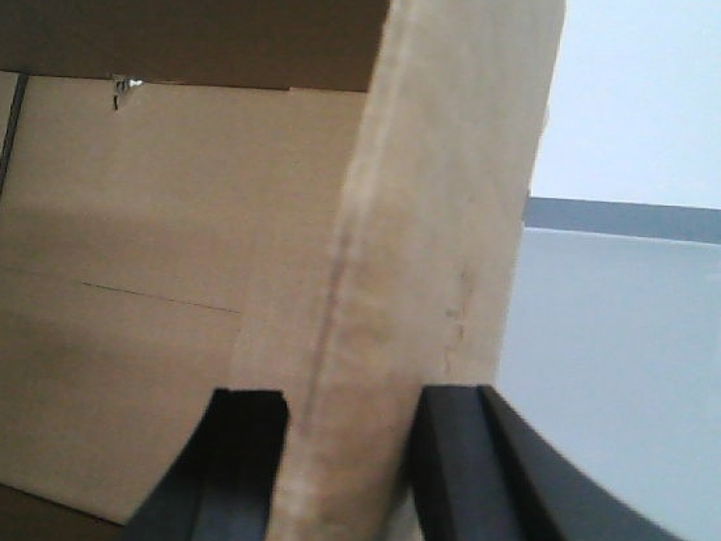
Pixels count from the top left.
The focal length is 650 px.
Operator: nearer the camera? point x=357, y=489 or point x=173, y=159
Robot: Point x=357, y=489, by the look of it.
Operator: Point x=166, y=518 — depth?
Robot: About 3.0 inches.
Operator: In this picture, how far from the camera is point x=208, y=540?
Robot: That's 2.9 inches.
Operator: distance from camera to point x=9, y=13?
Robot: 12.8 inches, roughly.
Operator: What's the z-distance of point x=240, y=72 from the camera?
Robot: I'd say 14.0 inches.
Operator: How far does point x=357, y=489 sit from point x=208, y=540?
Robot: Best guess: 0.8 inches.
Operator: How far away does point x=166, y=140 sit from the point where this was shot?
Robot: Looks like 15.5 inches.
